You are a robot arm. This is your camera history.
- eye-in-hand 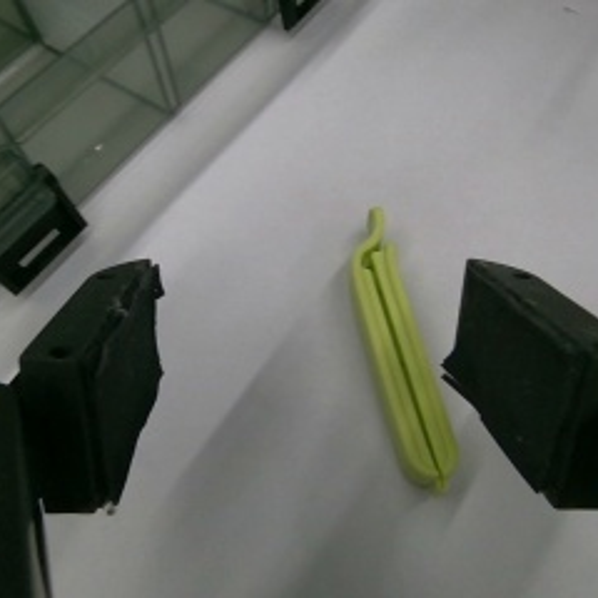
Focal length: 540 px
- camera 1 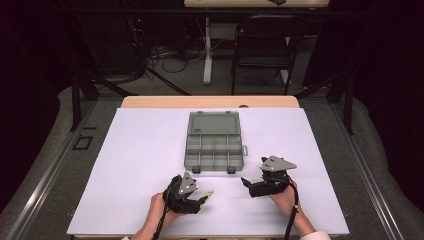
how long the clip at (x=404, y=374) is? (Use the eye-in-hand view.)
5.8 cm.

